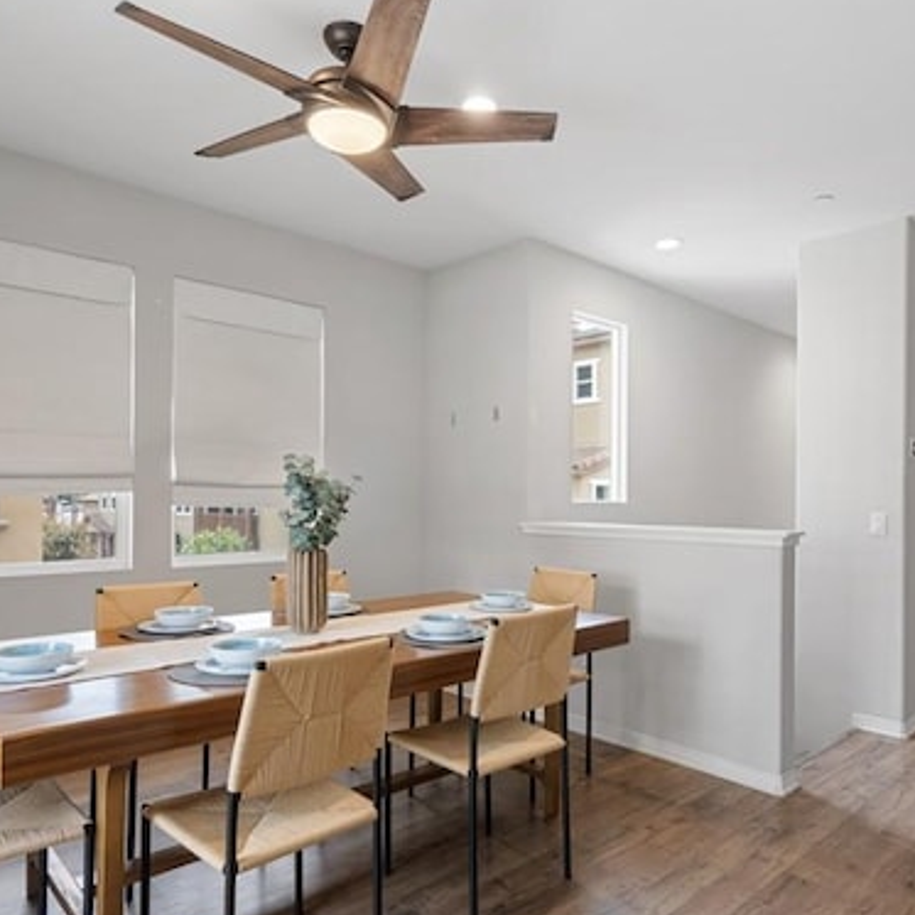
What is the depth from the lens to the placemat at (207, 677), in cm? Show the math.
Opposite edges: (166, 671), (247, 682)
Actual size across the view ≈ 22.4 cm
Size in pixels = √((247 - 166)² + (682 - 671)²) = 82 px
Focal length ≈ 720 px
Distance from the camera = focal length · actual size / size in pixels = 720 · 22.4 / 82 = 196.7 cm
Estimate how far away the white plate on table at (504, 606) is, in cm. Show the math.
Opposite edges: (471, 605), (531, 605)
Actual size across the view ≈ 25.1 cm
Size in pixels = 531 - 471 = 60 px
Distance from the camera = focal length · actual size / size in pixels = 720 · 25.1 / 60 = 301.2 cm
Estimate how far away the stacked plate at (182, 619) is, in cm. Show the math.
Opposite edges: (135, 628), (228, 623)
Actual size across the view ≈ 33.7 cm
Size in pixels = √((228 - 135)² + (628 - 623)²) = 93 px
Distance from the camera = focal length · actual size / size in pixels = 720 · 33.7 / 93 = 260.9 cm
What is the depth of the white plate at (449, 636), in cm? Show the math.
Opposite edges: (405, 636), (483, 635)
Actual size across the view ≈ 27.4 cm
Size in pixels = √((483 - 405)² + (636 - 635)²) = 78 px
Distance from the camera = focal length · actual size / size in pixels = 720 · 27.4 / 78 = 252.9 cm
